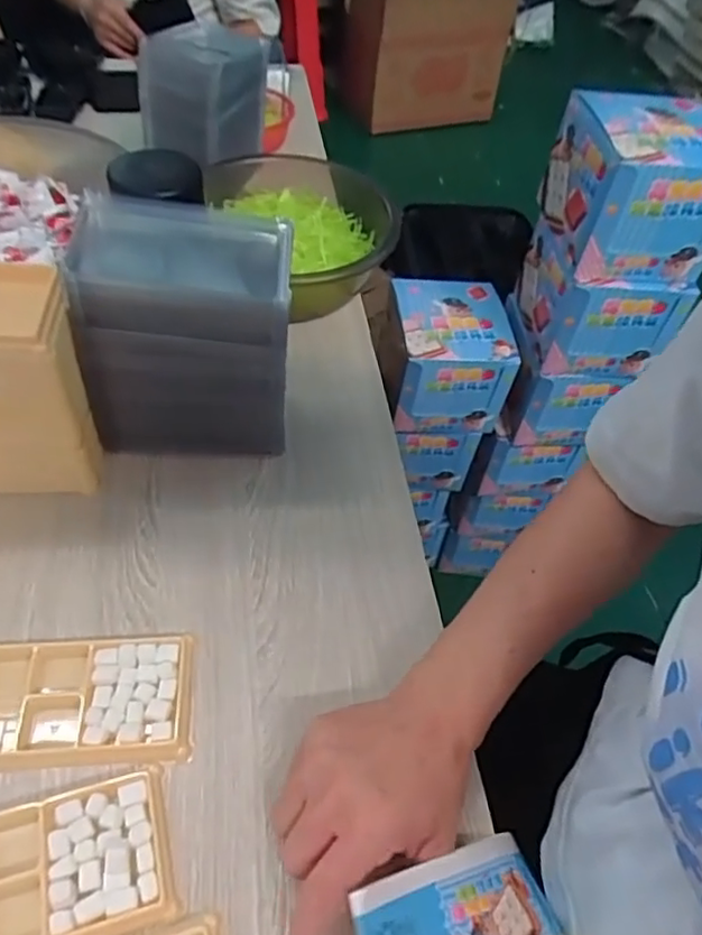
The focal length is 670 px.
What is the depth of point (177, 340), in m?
0.449
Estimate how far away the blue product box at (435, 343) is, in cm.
89.6
